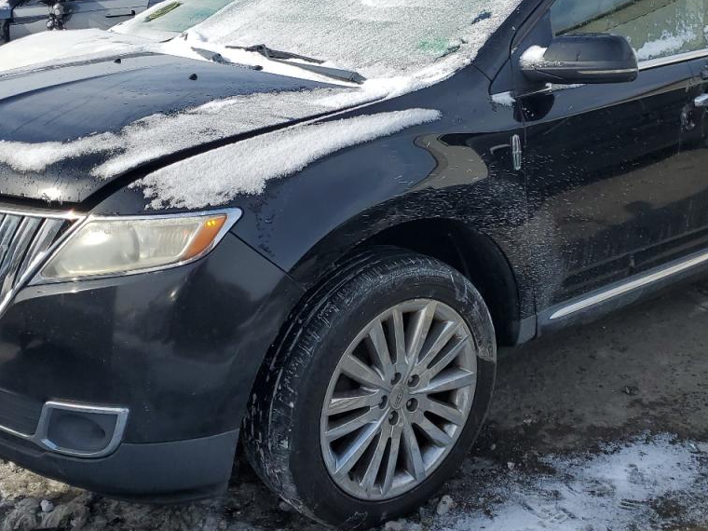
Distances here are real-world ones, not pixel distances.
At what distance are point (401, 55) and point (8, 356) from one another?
4.79 feet

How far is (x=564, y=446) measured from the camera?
3.06 meters

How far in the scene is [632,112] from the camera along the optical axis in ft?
9.66

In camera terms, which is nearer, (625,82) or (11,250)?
(11,250)

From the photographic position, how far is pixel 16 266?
2202 mm

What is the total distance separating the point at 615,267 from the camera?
121 inches

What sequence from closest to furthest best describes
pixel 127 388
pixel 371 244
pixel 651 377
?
pixel 127 388 < pixel 371 244 < pixel 651 377

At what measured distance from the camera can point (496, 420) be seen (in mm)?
3238

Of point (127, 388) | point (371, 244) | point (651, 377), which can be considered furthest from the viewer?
point (651, 377)

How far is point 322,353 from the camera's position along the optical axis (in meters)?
2.27

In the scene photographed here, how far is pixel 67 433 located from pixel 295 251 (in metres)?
0.70

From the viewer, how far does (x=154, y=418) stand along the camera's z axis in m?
2.15

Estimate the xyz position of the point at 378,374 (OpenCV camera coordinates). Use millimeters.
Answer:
(70, 301, 2449)

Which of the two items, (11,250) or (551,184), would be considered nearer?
(11,250)

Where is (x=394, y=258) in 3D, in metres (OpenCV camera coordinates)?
(0.11, -0.02, 2.47)

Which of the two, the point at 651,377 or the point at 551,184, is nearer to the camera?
the point at 551,184

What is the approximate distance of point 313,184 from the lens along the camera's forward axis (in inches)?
88.1

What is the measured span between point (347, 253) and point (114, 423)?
75cm

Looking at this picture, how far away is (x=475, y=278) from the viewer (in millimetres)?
2831

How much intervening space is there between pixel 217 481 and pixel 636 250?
1712mm

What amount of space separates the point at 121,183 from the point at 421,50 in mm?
1108

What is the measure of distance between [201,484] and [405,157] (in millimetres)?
1010

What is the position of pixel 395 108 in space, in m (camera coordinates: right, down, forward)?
(0.12, -0.45, 2.51)
